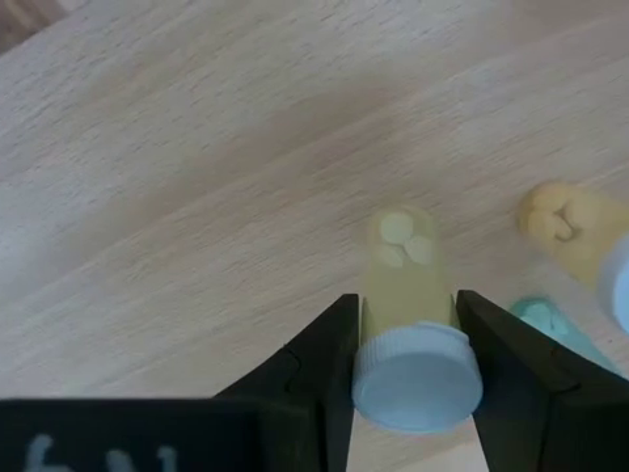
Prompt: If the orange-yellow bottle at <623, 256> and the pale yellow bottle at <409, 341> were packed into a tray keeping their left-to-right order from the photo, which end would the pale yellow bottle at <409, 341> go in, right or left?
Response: Left

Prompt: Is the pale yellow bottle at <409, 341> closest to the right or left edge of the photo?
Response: Right

